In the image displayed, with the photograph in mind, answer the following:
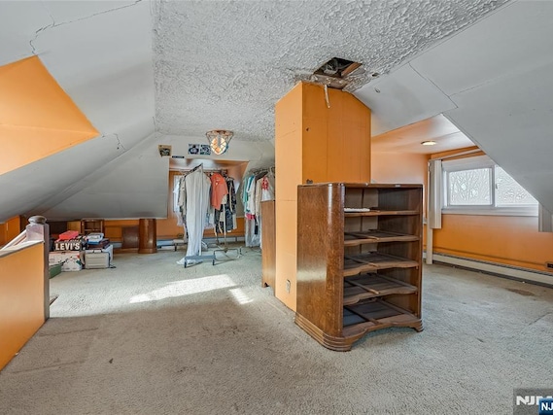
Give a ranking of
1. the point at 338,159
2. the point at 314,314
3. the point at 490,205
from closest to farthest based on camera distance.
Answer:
the point at 314,314
the point at 338,159
the point at 490,205

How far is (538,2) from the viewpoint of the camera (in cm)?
134

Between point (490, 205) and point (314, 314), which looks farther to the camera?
point (490, 205)

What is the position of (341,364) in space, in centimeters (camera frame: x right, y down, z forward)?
(40, 97, 164)

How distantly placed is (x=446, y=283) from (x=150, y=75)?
3.95 meters

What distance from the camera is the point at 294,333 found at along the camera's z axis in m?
2.02

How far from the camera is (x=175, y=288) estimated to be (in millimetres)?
3027

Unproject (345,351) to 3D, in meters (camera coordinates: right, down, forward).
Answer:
(0.46, 0.97, 1.79)

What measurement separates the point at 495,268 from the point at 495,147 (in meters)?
2.34

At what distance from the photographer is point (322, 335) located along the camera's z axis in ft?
6.14

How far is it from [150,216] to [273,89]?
426cm

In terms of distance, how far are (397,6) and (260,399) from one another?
215 cm

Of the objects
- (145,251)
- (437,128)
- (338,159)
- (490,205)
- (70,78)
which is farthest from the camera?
(145,251)

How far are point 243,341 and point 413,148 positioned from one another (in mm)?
3765

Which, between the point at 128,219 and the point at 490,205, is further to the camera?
the point at 128,219

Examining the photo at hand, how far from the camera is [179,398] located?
1310 millimetres

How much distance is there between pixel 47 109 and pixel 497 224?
524cm

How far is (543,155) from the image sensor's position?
2149mm

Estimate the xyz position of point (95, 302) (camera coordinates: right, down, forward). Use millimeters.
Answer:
(-1824, 958, 2547)

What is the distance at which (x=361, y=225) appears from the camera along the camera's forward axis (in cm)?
243

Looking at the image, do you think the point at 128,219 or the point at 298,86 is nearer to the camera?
the point at 298,86

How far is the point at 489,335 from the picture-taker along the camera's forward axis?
2.05 metres

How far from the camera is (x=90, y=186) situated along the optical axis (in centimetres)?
428
